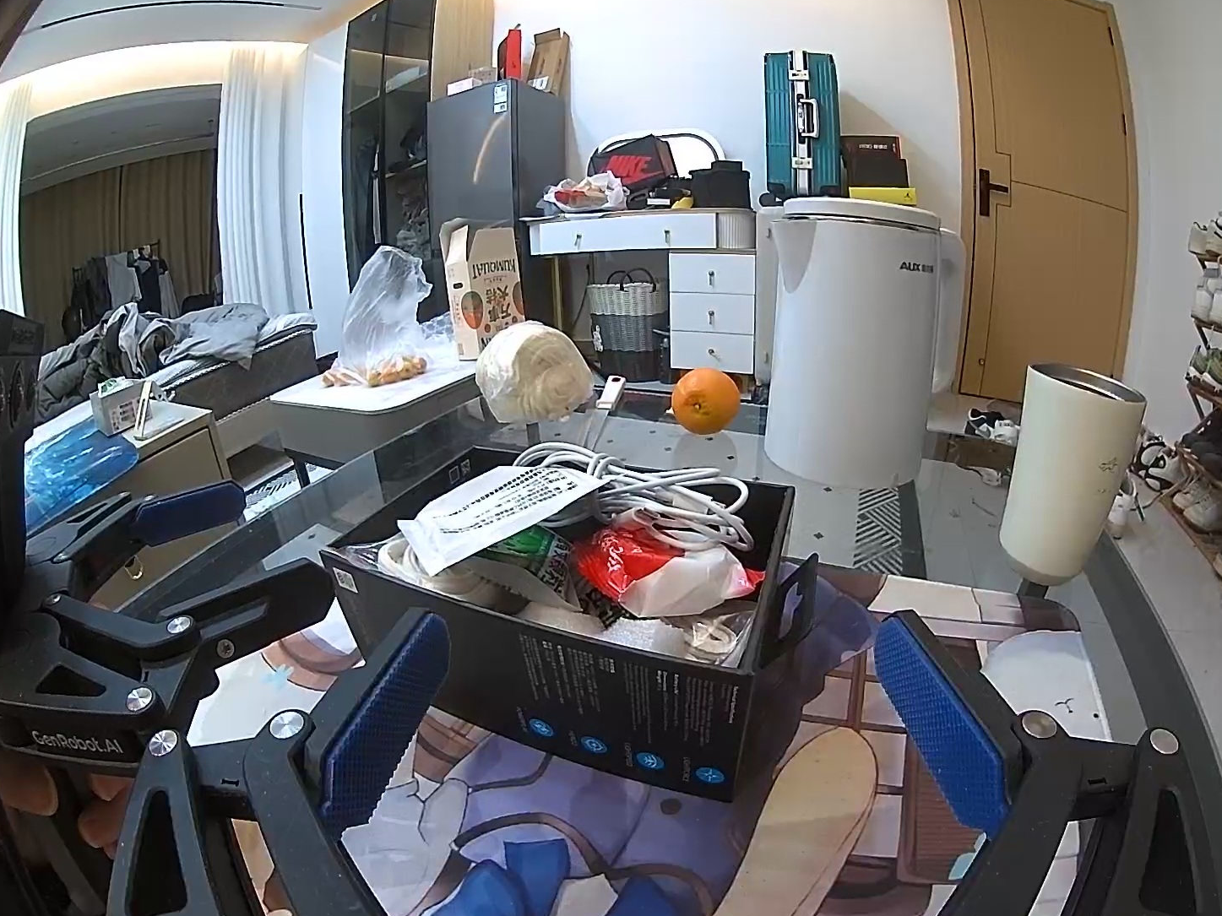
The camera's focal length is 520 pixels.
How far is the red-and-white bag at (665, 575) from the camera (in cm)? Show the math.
Physical size ≈ 2.5 cm
Opposite edges: (658, 617), (671, 547)
Size in pixels = sqrt((671 - 658)^2 + (617 - 547)^2) = 71 px
Depth = focal length * physical size / size in pixels = 520 * 2.5 / 71 = 18.3 cm
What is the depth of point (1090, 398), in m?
0.21
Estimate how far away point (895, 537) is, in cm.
32.9
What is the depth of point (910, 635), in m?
0.09
